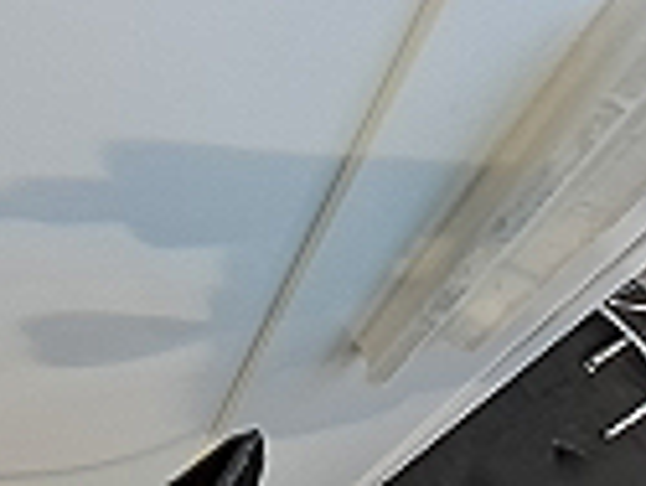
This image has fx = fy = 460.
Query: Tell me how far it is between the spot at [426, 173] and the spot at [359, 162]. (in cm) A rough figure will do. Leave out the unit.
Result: 4
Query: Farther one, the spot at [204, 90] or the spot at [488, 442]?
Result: spot at [488, 442]
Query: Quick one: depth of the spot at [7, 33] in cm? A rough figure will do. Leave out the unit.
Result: 9
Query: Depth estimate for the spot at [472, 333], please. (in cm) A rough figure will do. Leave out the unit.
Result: 30
